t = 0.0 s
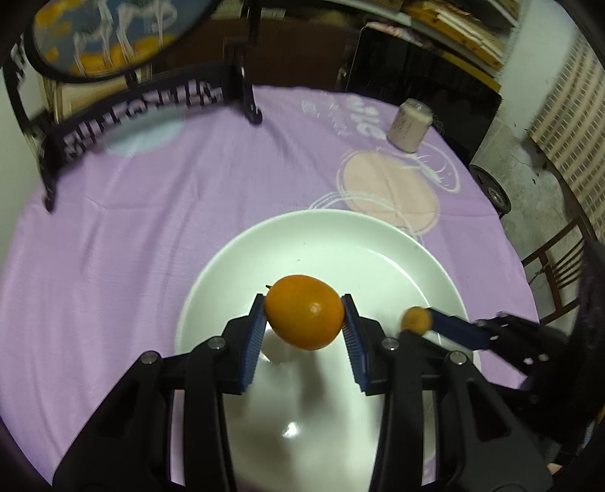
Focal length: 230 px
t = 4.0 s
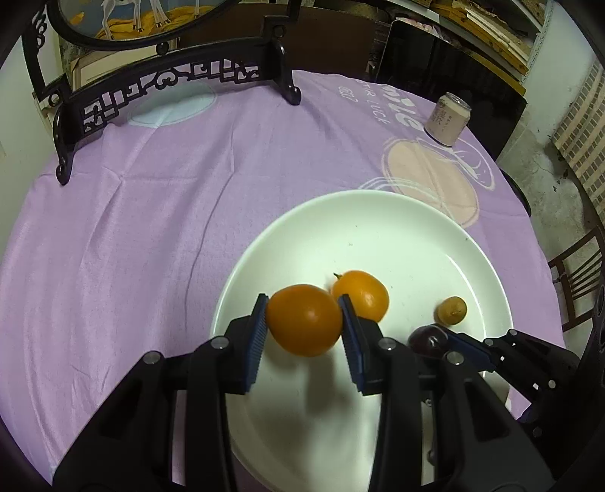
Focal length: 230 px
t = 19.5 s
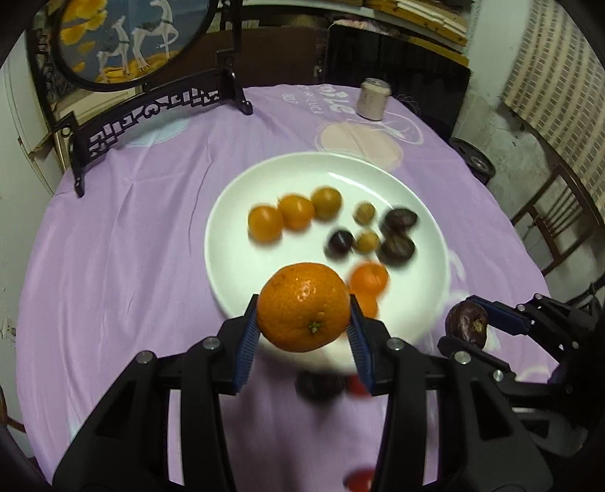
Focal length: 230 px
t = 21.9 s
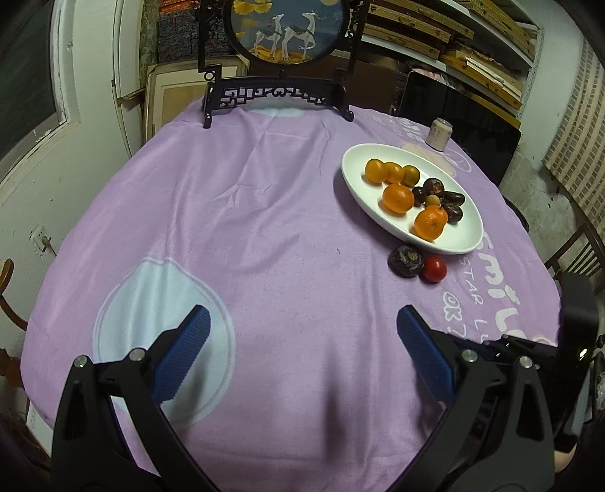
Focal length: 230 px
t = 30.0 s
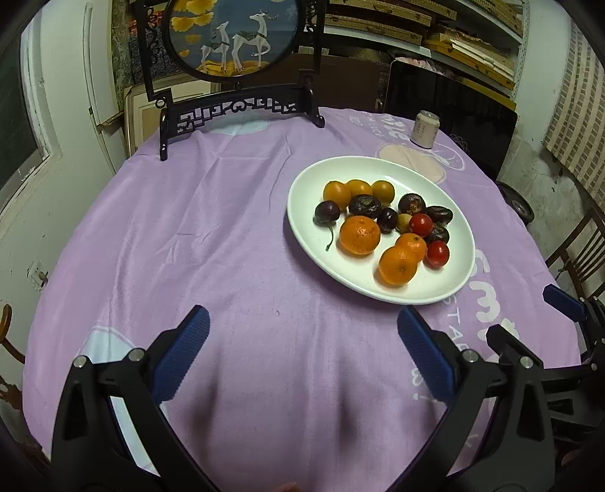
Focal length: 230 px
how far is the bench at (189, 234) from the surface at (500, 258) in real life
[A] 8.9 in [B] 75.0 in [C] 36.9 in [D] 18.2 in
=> [D]
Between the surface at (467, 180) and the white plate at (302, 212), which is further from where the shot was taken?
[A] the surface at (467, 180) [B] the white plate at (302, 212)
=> [A]
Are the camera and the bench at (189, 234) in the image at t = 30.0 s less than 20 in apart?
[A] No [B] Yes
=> [B]
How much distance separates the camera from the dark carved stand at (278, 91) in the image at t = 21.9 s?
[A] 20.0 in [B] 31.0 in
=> [A]
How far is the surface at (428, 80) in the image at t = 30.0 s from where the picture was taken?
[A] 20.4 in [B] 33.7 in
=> [B]
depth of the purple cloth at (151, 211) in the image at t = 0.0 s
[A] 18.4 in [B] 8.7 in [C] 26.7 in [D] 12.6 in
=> [B]
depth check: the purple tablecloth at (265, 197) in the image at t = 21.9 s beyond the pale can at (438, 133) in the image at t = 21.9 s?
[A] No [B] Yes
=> [A]
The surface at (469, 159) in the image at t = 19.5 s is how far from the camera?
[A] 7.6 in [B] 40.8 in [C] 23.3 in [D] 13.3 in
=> [B]
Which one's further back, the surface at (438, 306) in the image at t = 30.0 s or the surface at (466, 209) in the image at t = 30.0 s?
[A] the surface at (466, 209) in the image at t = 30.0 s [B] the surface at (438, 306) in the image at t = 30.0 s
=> [A]
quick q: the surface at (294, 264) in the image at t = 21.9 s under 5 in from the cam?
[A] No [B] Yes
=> [A]
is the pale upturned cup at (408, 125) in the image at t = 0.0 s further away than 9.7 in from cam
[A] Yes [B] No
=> [A]
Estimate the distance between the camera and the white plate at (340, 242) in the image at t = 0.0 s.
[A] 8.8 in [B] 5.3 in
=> [A]
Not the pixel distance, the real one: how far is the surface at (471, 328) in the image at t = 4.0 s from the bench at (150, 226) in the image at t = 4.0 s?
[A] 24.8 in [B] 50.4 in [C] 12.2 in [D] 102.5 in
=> [C]
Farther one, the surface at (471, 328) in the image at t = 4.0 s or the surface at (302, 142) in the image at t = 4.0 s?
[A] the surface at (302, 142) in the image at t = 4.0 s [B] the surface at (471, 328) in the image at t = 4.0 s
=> [A]
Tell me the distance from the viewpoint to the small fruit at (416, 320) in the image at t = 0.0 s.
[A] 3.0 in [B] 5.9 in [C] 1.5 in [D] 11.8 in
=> [B]
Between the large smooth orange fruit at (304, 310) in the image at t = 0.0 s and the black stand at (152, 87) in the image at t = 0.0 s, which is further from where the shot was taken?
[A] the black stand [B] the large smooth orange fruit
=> [A]
